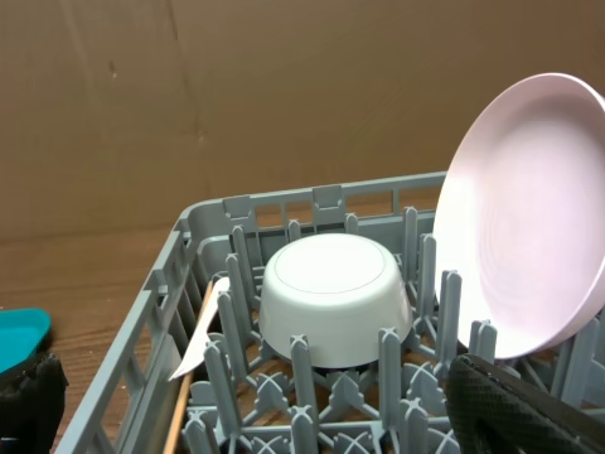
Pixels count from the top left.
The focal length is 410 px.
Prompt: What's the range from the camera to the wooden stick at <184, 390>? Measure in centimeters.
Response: 30.1 centimeters

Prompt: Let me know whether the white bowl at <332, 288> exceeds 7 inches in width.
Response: No

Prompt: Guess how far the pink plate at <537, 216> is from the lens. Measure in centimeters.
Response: 26.4 centimeters

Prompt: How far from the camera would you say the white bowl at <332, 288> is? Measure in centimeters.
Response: 27.4 centimeters

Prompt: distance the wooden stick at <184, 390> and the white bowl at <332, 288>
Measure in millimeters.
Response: 133 millimeters

